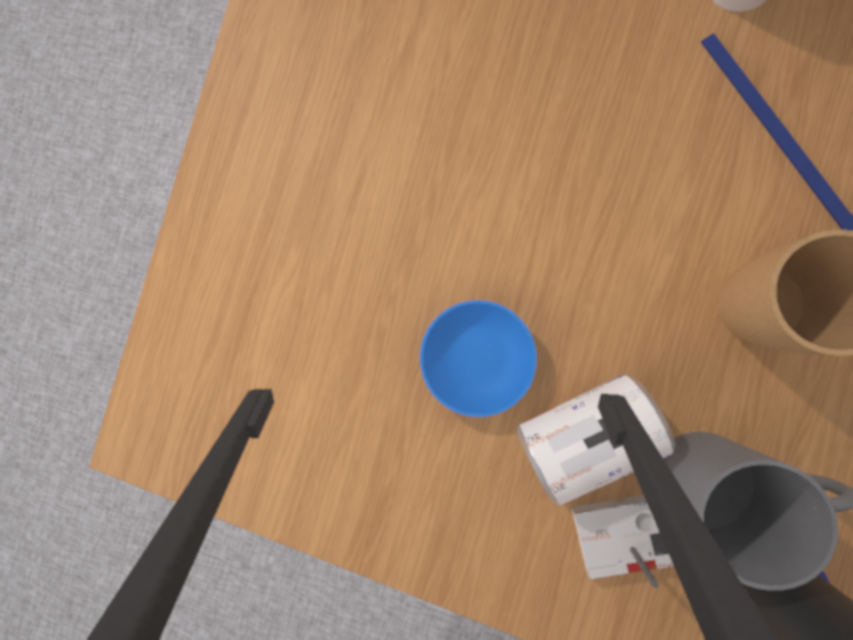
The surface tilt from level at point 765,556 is 90 degrees.
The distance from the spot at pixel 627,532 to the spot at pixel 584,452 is 11 centimeters.
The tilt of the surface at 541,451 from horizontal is 27 degrees.
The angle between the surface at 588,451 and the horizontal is 3 degrees.
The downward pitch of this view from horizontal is 81 degrees.
